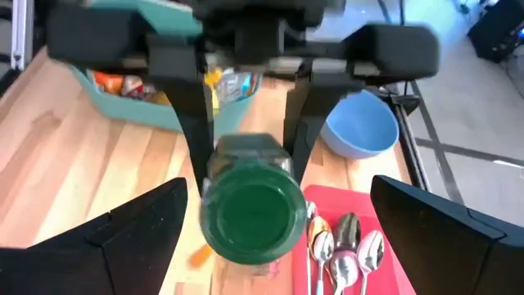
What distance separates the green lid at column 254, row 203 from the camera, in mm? Somewhere near 107 mm.
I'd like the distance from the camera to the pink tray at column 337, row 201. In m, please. Around 0.413 m.
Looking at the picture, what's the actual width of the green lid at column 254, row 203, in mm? About 43 mm.
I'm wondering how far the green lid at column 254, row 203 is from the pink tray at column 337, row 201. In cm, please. Somewhere around 33.6 cm.
